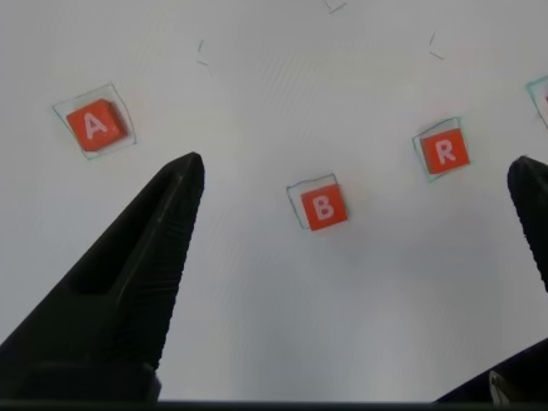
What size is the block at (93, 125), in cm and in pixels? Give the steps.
Actual size ≈ 3.3 cm
Edges: (75, 135), (117, 115)
Size in the image = sqrt((117 - 75)^2 + (135 - 115)^2) = 47 px
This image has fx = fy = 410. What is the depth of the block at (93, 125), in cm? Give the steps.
Distance = focal length * actual size / size in the image = 410 * 3.3 / 47 = 28.8 cm
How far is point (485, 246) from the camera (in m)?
0.338
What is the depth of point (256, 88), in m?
0.319
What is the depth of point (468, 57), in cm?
32.9
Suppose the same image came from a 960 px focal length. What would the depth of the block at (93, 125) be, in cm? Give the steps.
Distance = focal length * actual size / size in the image = 960 * 3.3 / 47 = 67.4 cm
